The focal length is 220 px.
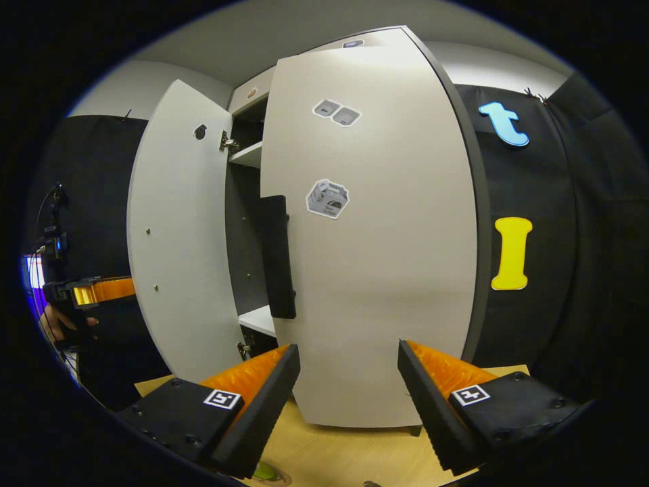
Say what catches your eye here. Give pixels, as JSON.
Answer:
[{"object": "table", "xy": [349, 453]}]

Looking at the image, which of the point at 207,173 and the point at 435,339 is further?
the point at 207,173

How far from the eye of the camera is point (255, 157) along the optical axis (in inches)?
17.87

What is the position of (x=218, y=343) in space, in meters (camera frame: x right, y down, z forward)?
(-0.253, 0.256, 0.406)

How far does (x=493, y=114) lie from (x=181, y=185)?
1091mm

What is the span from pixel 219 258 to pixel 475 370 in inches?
18.89

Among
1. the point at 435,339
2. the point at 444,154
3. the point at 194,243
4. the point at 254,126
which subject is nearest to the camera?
the point at 444,154

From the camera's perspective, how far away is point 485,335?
2.016 ft

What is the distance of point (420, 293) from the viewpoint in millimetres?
213

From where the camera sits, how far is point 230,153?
0.449 metres

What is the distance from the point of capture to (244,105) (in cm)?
41.2

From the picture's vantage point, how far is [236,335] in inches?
17.69

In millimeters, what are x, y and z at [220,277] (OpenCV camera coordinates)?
(-232, 84, 436)

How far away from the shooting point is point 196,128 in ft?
1.181

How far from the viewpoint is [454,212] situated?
0.189 metres

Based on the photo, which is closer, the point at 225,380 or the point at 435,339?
the point at 225,380

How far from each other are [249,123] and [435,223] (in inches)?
22.13

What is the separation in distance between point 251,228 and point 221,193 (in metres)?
0.127
